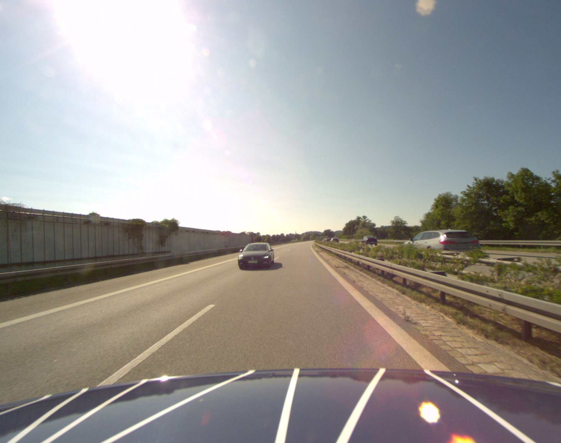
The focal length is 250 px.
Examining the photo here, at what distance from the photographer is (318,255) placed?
2421cm

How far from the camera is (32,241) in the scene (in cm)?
1096

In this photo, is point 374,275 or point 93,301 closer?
point 93,301

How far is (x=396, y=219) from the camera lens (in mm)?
69045

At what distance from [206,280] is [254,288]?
118 inches

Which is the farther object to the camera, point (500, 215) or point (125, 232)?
point (500, 215)

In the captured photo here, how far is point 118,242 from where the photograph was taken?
1588 centimetres

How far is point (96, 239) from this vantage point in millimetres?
14293

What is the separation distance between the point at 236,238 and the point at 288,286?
118ft

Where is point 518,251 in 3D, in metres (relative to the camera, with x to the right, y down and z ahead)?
(6.89, 0.88, 6.81)

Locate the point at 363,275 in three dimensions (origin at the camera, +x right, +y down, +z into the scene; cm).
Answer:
(363, 233, 1055)

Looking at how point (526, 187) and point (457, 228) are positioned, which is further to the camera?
point (457, 228)

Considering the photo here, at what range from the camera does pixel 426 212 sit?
2616 inches

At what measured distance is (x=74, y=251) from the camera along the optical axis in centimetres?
1291

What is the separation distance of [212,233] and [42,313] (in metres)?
25.9

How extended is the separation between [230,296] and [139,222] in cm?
1327

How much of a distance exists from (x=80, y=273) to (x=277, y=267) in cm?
920

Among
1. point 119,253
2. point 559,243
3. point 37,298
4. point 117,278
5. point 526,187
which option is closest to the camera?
point 559,243

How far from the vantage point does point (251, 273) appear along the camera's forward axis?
1286 cm

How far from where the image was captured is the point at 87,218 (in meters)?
13.8

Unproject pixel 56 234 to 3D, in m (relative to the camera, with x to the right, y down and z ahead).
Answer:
(-10.03, 0.67, 12.13)

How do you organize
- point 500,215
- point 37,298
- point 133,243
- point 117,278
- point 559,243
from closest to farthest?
1. point 559,243
2. point 37,298
3. point 117,278
4. point 133,243
5. point 500,215

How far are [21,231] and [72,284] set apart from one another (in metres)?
2.83
